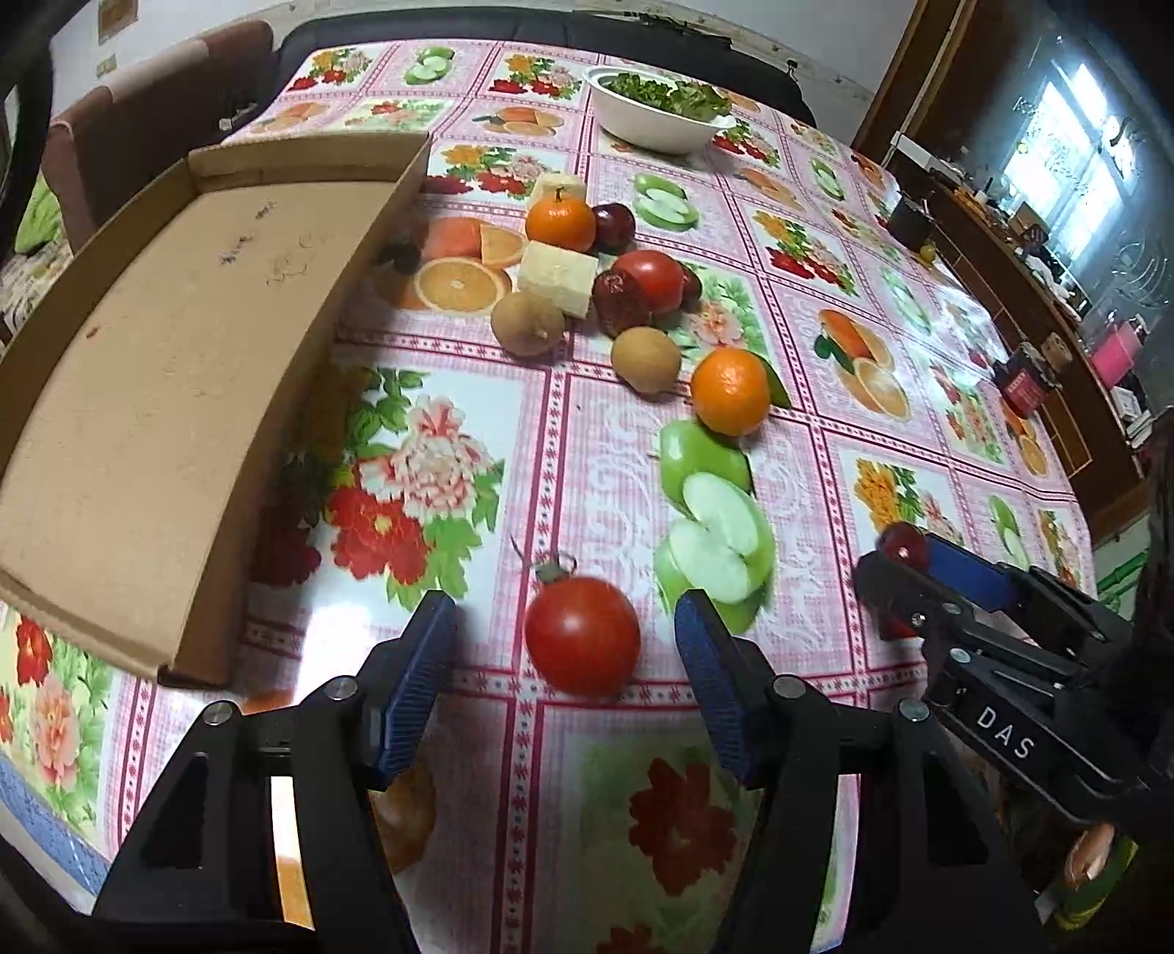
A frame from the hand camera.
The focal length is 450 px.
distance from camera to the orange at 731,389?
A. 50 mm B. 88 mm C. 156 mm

C

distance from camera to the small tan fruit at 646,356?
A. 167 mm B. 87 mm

A

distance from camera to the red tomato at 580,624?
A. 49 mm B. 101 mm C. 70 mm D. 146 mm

B

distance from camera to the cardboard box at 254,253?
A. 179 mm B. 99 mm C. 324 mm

A

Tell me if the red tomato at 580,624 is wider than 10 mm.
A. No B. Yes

B

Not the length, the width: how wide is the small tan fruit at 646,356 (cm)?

2.8 cm

